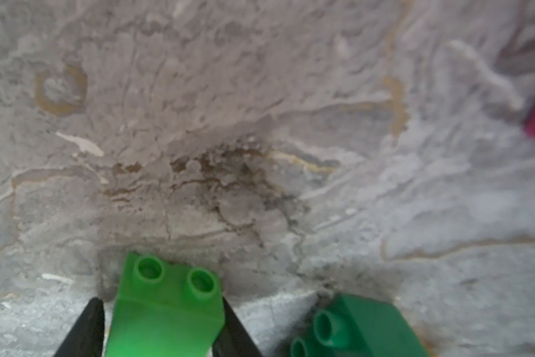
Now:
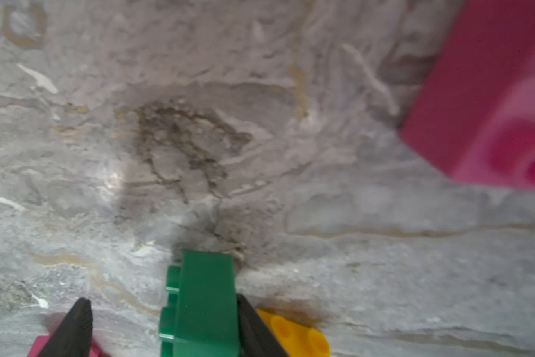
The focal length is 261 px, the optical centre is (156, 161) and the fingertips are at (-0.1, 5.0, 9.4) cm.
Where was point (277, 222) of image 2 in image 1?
[373, 250]
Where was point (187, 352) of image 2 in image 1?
out of view
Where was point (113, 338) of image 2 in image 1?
out of view
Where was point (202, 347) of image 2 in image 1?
out of view
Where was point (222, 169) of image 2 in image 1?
[303, 204]
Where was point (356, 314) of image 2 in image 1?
[474, 334]
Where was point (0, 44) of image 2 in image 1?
[34, 115]
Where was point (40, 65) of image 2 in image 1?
[81, 129]
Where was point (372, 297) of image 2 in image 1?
[494, 313]
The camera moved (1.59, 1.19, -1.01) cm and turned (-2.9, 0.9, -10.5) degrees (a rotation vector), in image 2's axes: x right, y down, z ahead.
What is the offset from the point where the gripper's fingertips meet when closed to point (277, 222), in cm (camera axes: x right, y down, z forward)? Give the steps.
Match in image 1: (373, 250)
Lens distortion: small
With the camera's turn undone = (373, 250) rotated by (2.9, -0.9, 10.5) degrees = (344, 271)
Shift in x = 344 − 277 = 67 px
Pixels from centre = 344 − 156 = 188 px
Depth = (focal length × move right − pixels from centre × move ahead) ÷ shift = (261 × 1.59 − 188 × (-1.01)) ÷ 67 = (414.99 − (-189.88)) ÷ 67 = 604.87 ÷ 67 = 9.0 cm
Right of the camera = (x − centre x) × depth ÷ focal length = (277 − 156) × 9.0 ÷ 261 = 4.2 cm
Down from the camera = (y − centre y) × depth ÷ focal length = (222 − 161) × 9.0 ÷ 261 = 2.1 cm
Offset = (right, down, depth) − fingertips = (4.2, 2.1, 9.0) − (-0.1, 5.0, 9.4) = (4.3, -2.9, -0.4) cm
Between the fingers? no
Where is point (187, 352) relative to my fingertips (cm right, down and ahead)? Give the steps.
Match in image 1: out of view, so can't triangulate
Estimated depth ≈ 7.9 cm
Right of the camera ≈ 1.0 cm
Down from the camera ≈ 5.4 cm
Offset = (right, down, depth) − fingertips = (1.0, 5.4, 7.9) − (-0.1, 5.0, 9.4) = (1.1, 0.4, -1.5) cm
Between the fingers? yes
